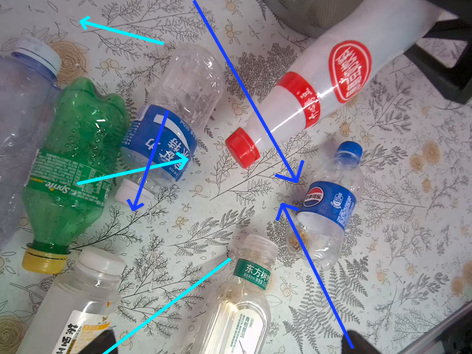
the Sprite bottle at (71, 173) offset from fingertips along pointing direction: 0.123 m.
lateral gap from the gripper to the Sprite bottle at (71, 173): Left: 0.128 m.
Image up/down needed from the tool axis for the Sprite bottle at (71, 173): Up.
